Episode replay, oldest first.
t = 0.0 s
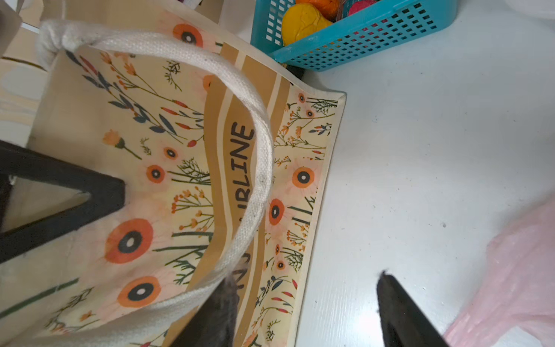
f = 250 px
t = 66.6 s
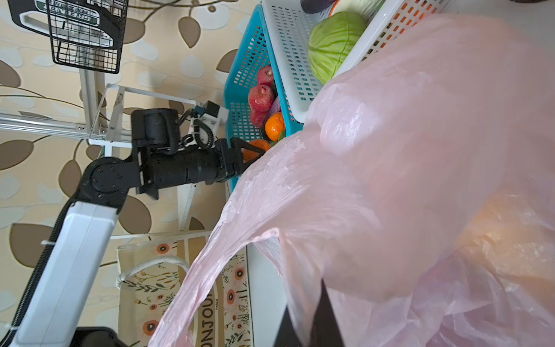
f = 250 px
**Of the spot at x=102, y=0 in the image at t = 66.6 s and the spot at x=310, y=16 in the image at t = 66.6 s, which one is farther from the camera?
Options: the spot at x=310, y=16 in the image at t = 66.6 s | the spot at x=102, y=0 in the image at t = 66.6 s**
the spot at x=310, y=16 in the image at t = 66.6 s

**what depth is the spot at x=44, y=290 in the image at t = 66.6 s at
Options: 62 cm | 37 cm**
37 cm

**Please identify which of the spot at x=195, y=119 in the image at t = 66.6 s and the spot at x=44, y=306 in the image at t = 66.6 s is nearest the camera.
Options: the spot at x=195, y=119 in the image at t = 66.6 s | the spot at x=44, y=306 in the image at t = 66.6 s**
the spot at x=44, y=306 in the image at t = 66.6 s

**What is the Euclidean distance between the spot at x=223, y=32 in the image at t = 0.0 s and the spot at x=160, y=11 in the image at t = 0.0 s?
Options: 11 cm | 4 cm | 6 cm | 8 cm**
6 cm

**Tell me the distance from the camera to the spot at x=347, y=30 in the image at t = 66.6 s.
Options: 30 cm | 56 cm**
30 cm

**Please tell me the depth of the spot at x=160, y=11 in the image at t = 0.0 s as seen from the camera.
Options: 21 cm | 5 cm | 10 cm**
21 cm

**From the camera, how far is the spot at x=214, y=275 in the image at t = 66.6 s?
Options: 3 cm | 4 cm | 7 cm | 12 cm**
12 cm

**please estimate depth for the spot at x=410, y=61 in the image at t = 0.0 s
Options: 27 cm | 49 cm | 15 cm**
27 cm

